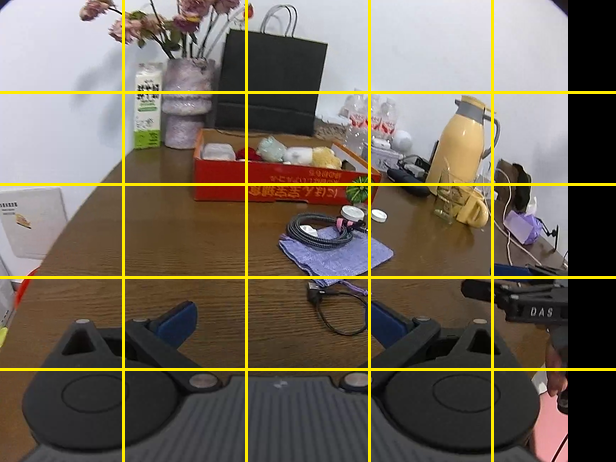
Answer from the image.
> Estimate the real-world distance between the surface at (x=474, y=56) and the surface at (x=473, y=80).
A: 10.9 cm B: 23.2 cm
A: 10.9 cm
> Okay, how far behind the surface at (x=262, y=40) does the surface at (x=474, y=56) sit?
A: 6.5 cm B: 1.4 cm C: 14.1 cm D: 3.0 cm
C: 14.1 cm
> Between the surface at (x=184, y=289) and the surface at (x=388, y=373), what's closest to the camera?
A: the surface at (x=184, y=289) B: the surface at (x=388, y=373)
B: the surface at (x=388, y=373)
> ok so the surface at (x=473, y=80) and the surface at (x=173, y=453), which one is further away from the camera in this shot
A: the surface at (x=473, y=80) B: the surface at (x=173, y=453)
A: the surface at (x=473, y=80)
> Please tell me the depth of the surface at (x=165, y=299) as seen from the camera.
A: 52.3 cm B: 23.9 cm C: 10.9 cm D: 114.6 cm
B: 23.9 cm
